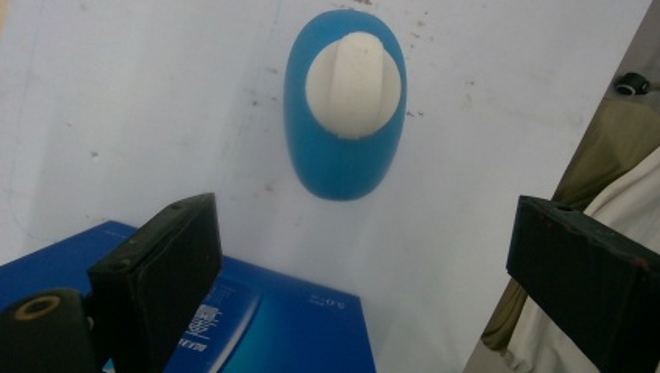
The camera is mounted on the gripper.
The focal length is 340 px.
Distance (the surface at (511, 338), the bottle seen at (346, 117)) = 47.7 cm
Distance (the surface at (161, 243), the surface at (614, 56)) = 40.0 cm
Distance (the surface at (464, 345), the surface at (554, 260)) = 33.2 cm
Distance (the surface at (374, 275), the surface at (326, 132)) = 24.3 cm
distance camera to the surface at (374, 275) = 33.7 cm
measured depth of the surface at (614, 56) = 30.6 cm
